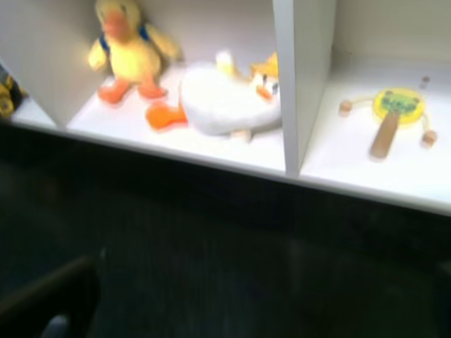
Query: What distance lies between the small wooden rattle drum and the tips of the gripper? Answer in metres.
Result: 0.306 m.
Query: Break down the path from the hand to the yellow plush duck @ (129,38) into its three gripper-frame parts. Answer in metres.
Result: Left: 0.156 m, up: 0.035 m and forward: 0.349 m.
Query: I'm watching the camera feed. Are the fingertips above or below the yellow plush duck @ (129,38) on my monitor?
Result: Below.
